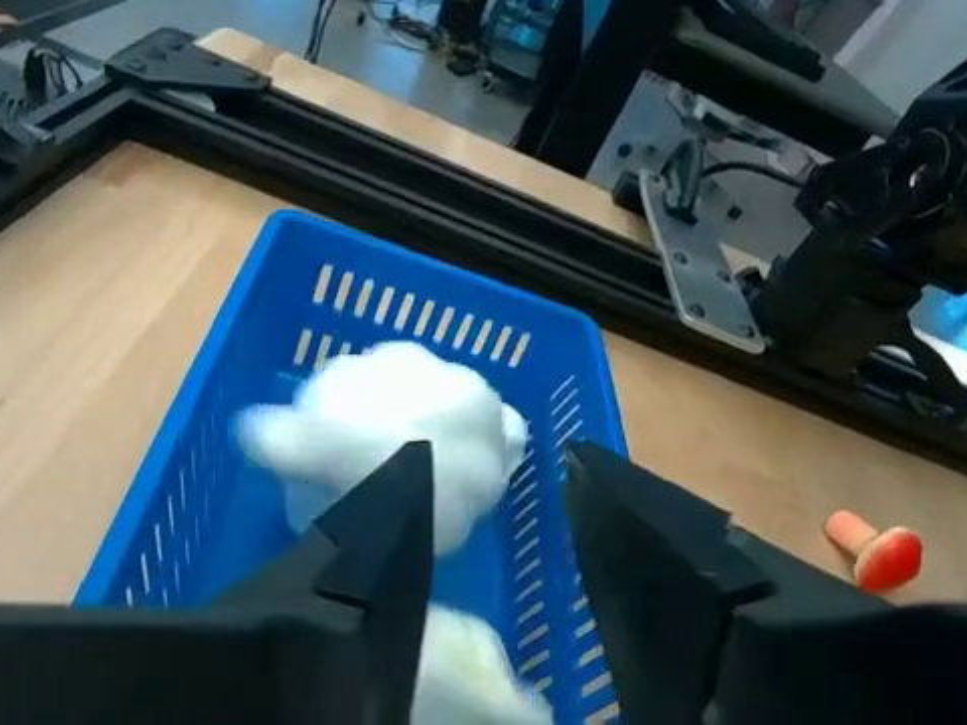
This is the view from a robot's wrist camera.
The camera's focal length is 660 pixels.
After a quarter turn to the left, which edge would the blue basket seen at (337,293) be closer to, the bottom or top?

bottom

From the camera's view, if a tape measure were pulled out from the gripper to reach the red mushroom, which way would it extend, left or right?

right

